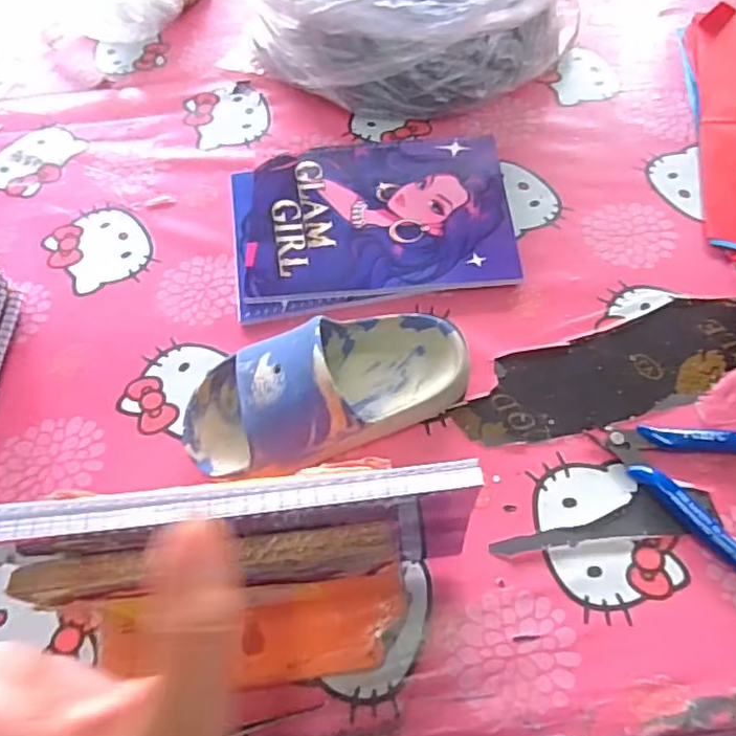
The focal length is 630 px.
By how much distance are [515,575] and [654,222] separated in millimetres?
281

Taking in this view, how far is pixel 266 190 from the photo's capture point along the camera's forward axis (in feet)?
1.625

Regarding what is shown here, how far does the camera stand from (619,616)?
0.347 m

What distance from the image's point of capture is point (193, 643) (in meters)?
0.171

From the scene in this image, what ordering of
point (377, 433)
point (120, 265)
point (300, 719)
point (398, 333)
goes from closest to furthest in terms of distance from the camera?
point (300, 719), point (377, 433), point (398, 333), point (120, 265)

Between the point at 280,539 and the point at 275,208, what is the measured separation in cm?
29.1

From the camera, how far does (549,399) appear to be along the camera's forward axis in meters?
0.407

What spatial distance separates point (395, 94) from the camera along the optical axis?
50.6cm

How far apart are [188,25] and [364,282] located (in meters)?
0.394

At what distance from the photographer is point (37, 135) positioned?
0.558 meters

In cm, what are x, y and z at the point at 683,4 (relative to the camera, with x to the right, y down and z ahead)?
(30.7, -35.4, 57.6)

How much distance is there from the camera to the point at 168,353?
1.453ft

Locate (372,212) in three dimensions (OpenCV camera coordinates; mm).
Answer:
(3, -120, 474)

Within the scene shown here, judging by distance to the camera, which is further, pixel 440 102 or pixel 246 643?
pixel 440 102

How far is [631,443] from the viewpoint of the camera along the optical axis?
0.383 meters

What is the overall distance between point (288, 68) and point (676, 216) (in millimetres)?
343

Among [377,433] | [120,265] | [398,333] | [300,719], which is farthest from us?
[120,265]

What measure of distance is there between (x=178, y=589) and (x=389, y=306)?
30.1 cm

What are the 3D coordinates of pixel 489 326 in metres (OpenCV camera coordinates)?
(0.084, -0.030, 0.434)

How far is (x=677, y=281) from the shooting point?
0.438m

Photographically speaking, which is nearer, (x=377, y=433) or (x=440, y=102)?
(x=377, y=433)

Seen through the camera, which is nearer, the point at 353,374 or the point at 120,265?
the point at 353,374

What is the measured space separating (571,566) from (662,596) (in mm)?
48
